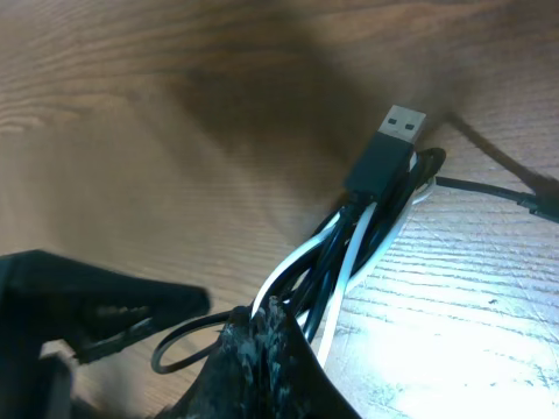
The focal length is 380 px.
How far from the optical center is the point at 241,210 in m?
0.286

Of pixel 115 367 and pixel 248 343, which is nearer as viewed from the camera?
pixel 248 343

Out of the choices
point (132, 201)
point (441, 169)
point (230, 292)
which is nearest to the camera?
point (441, 169)

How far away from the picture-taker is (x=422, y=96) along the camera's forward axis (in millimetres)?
205

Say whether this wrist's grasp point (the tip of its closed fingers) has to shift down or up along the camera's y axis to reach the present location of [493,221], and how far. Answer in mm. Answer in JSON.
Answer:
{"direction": "up", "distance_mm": 28}

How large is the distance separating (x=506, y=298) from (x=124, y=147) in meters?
0.320

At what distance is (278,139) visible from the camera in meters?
0.257

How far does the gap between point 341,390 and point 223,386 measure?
233 mm

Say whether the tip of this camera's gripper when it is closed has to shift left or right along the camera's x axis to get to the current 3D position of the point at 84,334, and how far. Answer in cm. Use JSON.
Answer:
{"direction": "left", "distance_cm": 7.9}

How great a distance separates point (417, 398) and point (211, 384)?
219mm

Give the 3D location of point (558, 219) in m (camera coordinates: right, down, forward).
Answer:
(0.129, 0.005, 0.184)

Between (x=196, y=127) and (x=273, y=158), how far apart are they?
0.076 m

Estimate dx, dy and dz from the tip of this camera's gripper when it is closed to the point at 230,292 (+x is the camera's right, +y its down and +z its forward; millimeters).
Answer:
(-34, 34, 213)

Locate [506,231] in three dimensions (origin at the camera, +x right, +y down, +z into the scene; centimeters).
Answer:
(11.3, 1.1, 19.6)

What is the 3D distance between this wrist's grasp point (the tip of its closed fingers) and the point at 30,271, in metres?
0.108

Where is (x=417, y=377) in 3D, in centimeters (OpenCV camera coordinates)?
(8.3, 10.2, 23.5)

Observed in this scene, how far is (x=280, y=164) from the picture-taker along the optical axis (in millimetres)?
260

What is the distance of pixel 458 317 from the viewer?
0.216 metres

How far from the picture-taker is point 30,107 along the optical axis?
0.434 meters

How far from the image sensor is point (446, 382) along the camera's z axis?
0.226 metres

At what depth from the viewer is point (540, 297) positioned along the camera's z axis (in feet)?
0.635

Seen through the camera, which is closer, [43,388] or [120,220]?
[43,388]

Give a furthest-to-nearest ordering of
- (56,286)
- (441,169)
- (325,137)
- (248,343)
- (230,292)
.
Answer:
(230,292)
(325,137)
(441,169)
(56,286)
(248,343)

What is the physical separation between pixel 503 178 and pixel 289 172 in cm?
12.3

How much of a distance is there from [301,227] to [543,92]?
0.148 metres

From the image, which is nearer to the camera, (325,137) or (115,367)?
(325,137)

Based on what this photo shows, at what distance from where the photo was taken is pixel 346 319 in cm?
25.4
